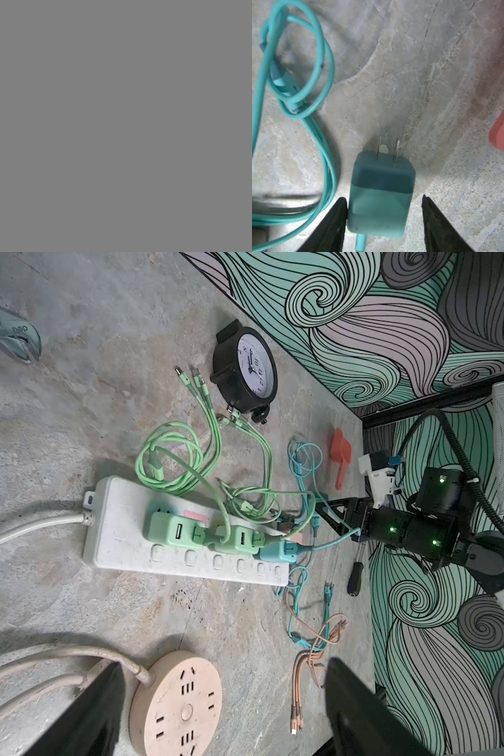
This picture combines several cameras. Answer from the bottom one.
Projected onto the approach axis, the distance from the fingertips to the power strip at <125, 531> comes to 0.164 m.
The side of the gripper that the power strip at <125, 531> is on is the left.
